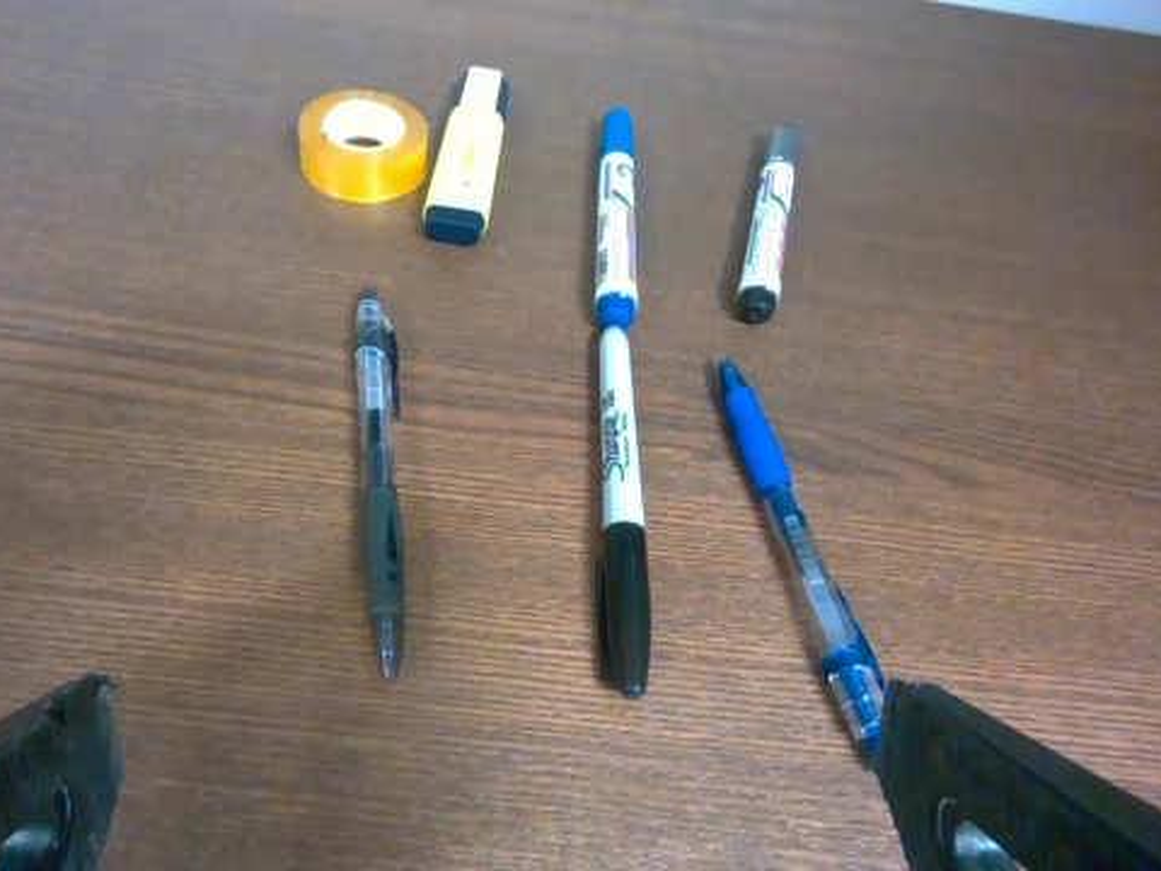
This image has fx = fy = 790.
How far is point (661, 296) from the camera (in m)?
0.315
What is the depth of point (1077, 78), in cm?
49.3
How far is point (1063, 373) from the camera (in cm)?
31.8
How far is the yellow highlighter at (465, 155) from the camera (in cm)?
33.7
